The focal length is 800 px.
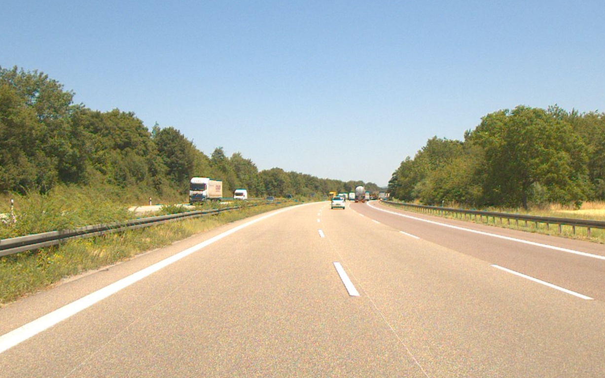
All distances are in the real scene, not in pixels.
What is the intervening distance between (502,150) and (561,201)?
738cm

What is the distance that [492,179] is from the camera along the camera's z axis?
77959mm

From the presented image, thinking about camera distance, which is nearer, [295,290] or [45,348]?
[45,348]

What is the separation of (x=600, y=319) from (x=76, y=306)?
713cm

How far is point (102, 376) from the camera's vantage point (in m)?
6.85

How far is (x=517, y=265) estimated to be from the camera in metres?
18.9

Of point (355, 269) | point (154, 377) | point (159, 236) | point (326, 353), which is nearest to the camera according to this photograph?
point (154, 377)

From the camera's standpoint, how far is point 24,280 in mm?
12619

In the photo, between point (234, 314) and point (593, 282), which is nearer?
point (234, 314)

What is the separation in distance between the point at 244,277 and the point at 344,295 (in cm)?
328

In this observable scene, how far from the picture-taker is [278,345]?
327 inches

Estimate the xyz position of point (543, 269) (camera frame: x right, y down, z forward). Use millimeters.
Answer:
(5502, 1755, 17942)

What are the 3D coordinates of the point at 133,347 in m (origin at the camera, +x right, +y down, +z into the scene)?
(-1.72, 1.54, 8.21)

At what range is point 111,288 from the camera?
13.3 meters

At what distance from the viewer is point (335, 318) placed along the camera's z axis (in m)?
10.2

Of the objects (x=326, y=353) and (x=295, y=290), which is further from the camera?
(x=295, y=290)

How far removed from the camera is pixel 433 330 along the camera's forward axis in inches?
369

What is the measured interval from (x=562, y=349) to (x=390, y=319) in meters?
2.55

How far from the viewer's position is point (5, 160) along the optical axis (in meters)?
74.1

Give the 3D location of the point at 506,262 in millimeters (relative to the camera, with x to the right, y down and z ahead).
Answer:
(5156, 1776, 19933)

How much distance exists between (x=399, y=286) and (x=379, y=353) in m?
6.30

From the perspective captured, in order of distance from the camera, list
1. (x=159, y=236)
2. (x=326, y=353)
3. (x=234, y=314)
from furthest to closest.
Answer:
(x=159, y=236), (x=234, y=314), (x=326, y=353)

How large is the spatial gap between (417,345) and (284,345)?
4.64 ft
